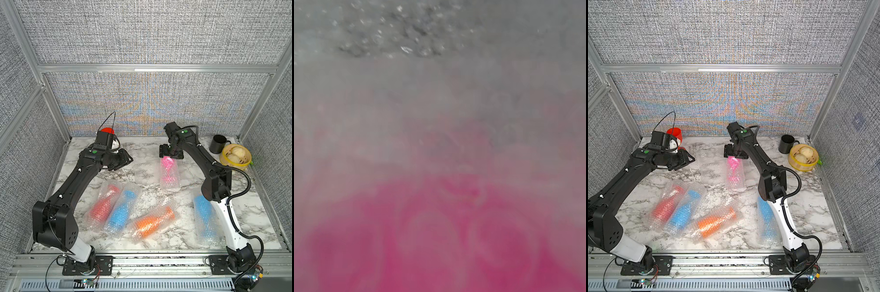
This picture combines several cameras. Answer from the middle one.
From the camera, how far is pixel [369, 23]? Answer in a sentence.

The depth at pixel [369, 23] is 18.4 cm.

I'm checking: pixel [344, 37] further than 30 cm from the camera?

No.

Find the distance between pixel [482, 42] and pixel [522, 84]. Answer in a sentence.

The actual distance between pixel [482, 42] and pixel [522, 84] is close to 3.1 cm.

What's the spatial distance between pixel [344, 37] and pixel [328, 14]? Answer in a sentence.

Measured in 3D, the distance from pixel [344, 37] to pixel [328, 14] is 1.6 cm.

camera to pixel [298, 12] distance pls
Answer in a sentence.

The distance between the lens and pixel [298, 12] is 19.2 cm.

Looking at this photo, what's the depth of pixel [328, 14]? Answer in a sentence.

The estimated depth of pixel [328, 14] from the camera is 18.8 cm.

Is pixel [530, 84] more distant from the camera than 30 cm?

No.

